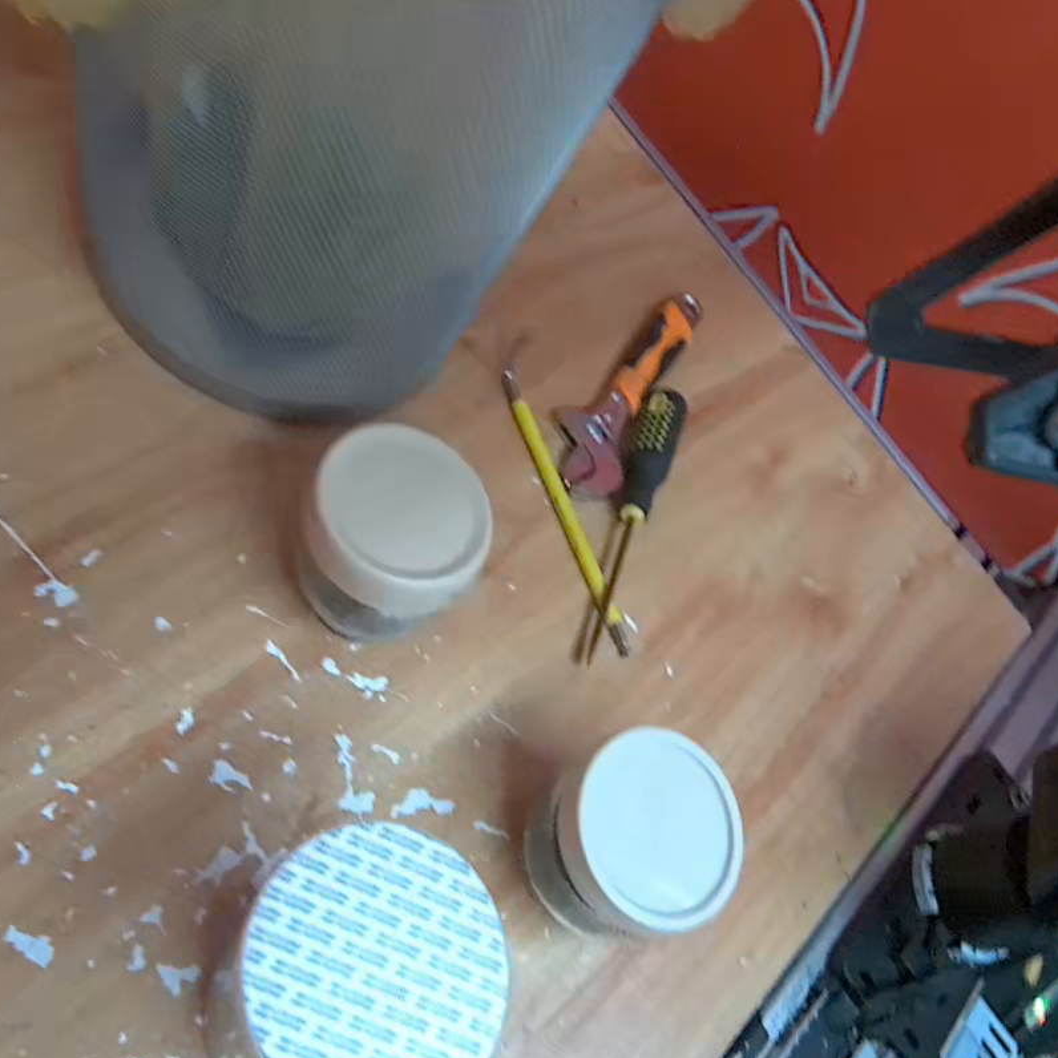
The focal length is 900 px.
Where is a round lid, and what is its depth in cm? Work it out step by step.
Location: (371, 944)
Endpoints: (242, 976), (508, 976)
Size in the image = 508 − 242 = 266 px
Actual size ≈ 8.1 cm
Distance from the camera = focal length × actual size ÷ size in the image = 900 × 8.1 ÷ 266 = 27.4 cm
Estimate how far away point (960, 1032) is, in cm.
48.7
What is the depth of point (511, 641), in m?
0.479
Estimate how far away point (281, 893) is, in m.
0.267
